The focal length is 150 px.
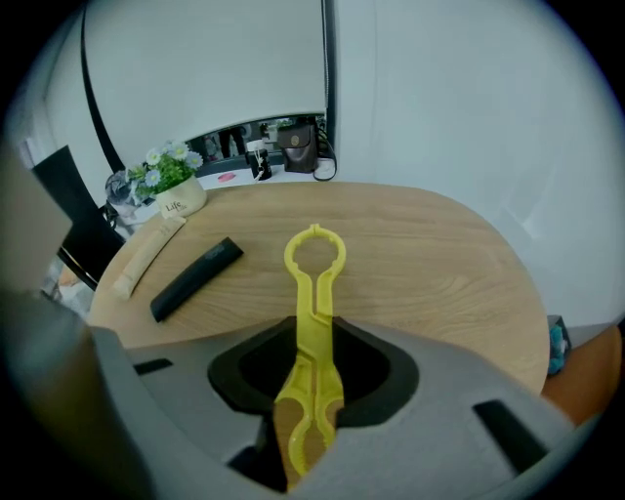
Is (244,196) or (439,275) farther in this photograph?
(244,196)

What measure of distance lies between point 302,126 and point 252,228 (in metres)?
0.508

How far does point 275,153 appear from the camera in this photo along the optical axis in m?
0.720

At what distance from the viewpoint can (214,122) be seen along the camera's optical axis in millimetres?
460

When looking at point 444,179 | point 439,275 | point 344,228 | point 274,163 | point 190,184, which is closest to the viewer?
point 439,275

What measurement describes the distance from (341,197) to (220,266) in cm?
25.7

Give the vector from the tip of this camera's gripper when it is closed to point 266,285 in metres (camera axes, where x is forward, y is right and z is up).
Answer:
(0.060, -0.049, 0.006)

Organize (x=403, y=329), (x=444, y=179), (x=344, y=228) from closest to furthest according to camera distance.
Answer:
(x=403, y=329), (x=344, y=228), (x=444, y=179)

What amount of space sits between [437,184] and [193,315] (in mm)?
719

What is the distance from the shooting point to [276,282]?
0.552 feet

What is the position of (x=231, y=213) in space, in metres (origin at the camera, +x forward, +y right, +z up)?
(0.282, -0.170, 0.067)

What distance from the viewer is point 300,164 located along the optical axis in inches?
22.98

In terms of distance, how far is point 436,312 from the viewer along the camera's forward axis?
0.129 metres

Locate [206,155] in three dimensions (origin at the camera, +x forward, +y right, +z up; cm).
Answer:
(81.9, -76.1, 64.0)

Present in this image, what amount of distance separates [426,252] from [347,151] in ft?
1.236

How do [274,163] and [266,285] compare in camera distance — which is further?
[274,163]

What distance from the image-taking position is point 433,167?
38.2 cm

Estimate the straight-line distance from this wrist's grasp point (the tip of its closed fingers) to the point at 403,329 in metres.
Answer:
0.103

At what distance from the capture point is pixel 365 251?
196 millimetres

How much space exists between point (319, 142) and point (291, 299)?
0.640 m

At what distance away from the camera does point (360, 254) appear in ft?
0.632

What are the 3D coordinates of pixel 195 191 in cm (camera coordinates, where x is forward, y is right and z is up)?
(28.9, -28.3, 12.9)

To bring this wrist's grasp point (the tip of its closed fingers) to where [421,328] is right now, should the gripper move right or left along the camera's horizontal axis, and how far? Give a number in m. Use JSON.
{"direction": "right", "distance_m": 0.118}

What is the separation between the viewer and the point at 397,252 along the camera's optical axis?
0.628 ft

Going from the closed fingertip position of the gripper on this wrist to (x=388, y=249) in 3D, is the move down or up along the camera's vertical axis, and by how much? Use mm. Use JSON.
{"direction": "up", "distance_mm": 47}

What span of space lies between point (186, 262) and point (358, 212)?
1.017 ft

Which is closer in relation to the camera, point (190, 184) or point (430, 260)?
point (430, 260)
